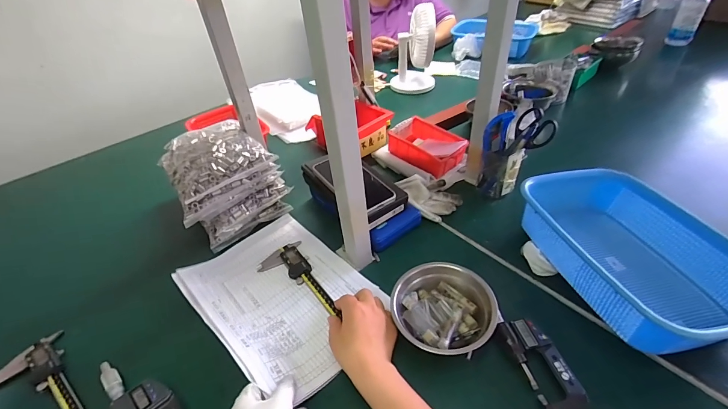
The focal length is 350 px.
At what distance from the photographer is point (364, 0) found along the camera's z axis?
673mm

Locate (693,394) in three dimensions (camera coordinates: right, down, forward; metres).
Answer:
(0.357, 0.206, 0.378)

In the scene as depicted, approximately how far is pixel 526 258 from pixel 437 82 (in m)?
0.654

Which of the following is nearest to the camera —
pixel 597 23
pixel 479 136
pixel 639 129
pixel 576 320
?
pixel 576 320

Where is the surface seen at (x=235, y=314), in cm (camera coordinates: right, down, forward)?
(-18.1, 15.5, 49.2)

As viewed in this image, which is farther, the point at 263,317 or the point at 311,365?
the point at 263,317

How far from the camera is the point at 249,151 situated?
576mm

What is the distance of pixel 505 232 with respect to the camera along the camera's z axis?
0.566 m

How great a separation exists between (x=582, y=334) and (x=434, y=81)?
766 mm

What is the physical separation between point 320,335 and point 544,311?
31.1 centimetres

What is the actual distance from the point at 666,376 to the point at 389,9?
1231 millimetres

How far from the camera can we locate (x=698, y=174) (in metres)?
0.701

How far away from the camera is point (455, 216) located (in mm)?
612

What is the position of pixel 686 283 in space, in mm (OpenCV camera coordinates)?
(437, 107, 471)

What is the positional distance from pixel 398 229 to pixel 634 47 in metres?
0.827

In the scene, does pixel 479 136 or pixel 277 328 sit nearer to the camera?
pixel 277 328

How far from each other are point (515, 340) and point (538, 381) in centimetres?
4.7

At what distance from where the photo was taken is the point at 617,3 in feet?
3.568

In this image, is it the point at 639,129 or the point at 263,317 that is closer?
the point at 263,317

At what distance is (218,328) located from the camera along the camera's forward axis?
455 mm

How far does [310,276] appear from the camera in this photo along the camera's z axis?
0.540m

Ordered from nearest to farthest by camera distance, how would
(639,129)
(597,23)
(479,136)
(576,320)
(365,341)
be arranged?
(365,341), (576,320), (479,136), (639,129), (597,23)

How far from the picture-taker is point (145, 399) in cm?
41.2
